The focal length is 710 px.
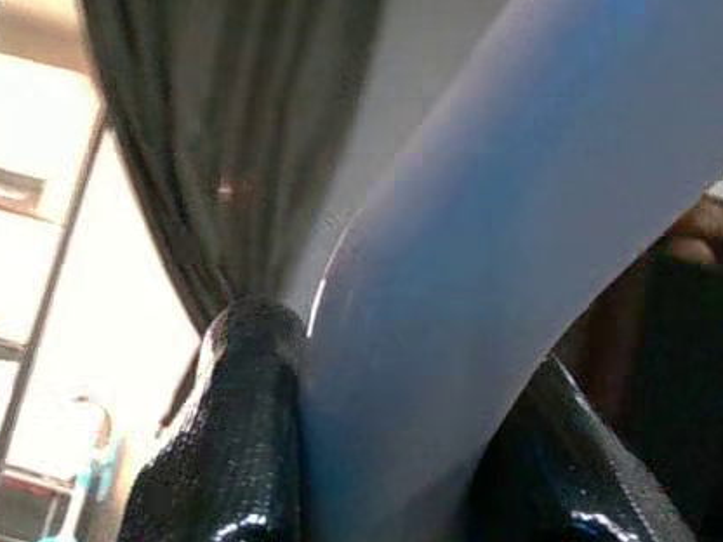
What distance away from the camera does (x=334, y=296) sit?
2.64 inches

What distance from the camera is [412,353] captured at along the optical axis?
0.203 ft

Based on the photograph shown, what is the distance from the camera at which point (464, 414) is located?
6.4 cm

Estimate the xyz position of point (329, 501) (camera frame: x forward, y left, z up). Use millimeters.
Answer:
(68, 3, -23)

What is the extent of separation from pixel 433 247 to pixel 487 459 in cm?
2.1

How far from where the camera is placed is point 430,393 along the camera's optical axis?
0.06 m

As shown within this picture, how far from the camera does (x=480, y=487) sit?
6.7 centimetres

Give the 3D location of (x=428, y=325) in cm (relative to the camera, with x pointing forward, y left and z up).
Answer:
(6.1, -0.6, -0.5)

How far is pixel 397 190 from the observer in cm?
6.4

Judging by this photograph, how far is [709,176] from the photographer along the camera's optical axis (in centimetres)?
6.8

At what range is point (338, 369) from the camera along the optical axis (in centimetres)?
6.5

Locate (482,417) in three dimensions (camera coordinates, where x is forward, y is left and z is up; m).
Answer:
(0.064, -0.011, -0.013)

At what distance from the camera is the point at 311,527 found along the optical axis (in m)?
0.07
